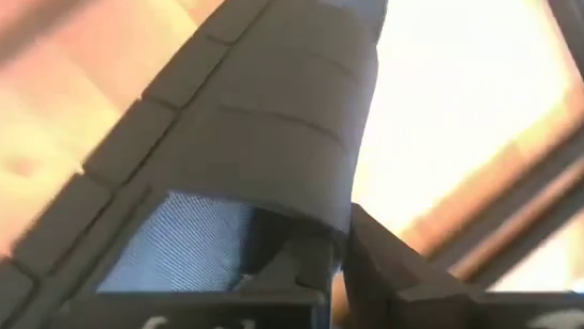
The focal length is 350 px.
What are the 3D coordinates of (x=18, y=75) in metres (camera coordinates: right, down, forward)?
(-0.213, -0.070, 0.282)

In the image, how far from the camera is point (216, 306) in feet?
0.119

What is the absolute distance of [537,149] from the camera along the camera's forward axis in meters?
0.370

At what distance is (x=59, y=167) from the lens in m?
0.299

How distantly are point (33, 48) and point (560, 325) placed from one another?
1.157ft

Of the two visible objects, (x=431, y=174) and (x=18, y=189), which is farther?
(x=431, y=174)

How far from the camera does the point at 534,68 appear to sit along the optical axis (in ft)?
1.151

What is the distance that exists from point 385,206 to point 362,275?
0.284 meters

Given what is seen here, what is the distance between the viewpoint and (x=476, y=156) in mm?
360

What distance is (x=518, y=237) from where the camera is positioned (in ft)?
1.219

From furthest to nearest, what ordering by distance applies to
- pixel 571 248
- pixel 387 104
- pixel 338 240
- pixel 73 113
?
1. pixel 571 248
2. pixel 387 104
3. pixel 73 113
4. pixel 338 240

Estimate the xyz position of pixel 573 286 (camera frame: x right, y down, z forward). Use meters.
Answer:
(0.349, 0.151, 0.410)

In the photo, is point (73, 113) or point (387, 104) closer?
point (73, 113)

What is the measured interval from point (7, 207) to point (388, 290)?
13.59 inches

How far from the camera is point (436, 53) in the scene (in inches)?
13.07

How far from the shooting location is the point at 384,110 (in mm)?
335

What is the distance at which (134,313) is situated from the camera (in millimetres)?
37

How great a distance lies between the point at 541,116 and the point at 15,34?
493 mm

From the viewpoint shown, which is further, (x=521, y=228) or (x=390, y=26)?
(x=521, y=228)

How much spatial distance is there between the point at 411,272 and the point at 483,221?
1.185 feet

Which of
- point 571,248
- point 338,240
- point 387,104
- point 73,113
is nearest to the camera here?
point 338,240

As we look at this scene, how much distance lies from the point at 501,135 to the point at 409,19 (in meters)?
0.158

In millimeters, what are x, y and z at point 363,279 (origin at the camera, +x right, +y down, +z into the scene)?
(17, 27, 82)
